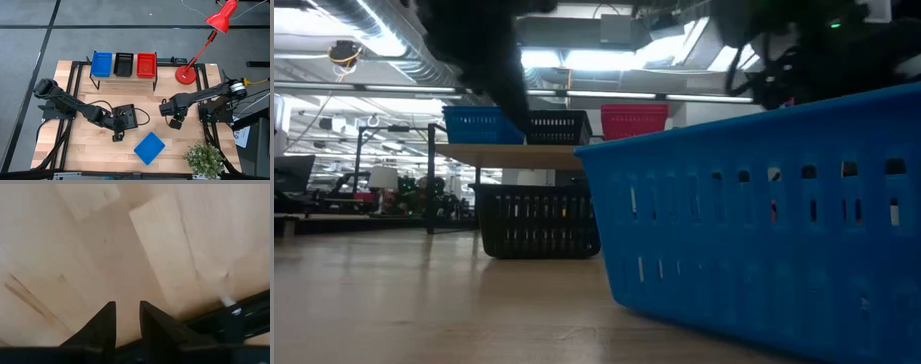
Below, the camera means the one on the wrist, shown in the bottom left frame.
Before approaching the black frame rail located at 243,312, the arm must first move 0.179m to the right and 0.077m down.
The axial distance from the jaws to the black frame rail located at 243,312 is 0.125m.
